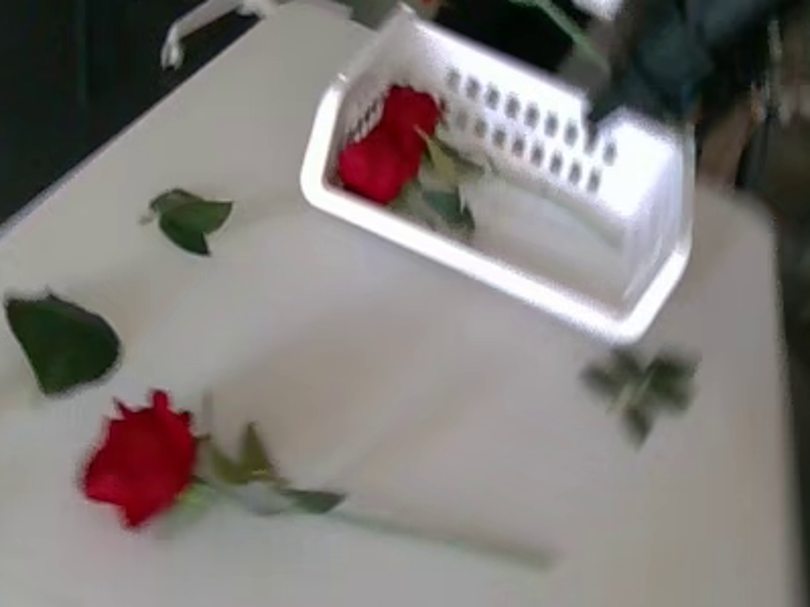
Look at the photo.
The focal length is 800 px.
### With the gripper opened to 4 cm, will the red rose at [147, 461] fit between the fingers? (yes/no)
no

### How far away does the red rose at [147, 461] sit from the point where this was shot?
approximately 49.0 cm

